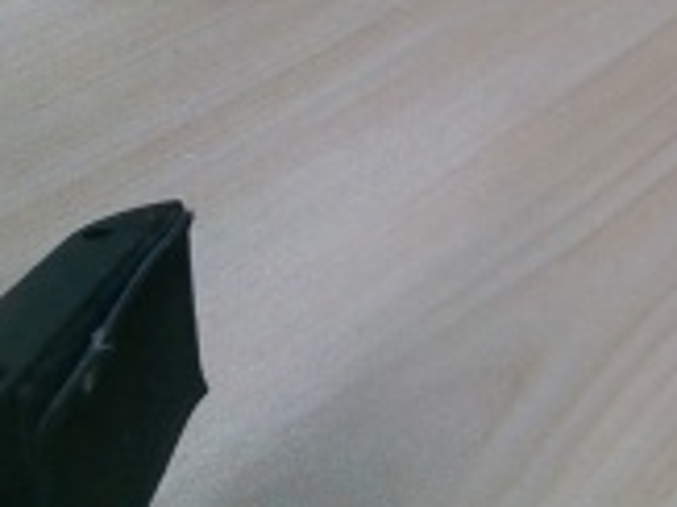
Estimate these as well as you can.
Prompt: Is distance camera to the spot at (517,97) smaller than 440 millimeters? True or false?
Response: True

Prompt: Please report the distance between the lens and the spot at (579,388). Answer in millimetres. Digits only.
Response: 157

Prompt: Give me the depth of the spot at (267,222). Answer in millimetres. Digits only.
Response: 166

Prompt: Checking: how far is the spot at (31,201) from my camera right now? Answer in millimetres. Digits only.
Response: 163

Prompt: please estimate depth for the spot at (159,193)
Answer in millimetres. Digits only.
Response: 166

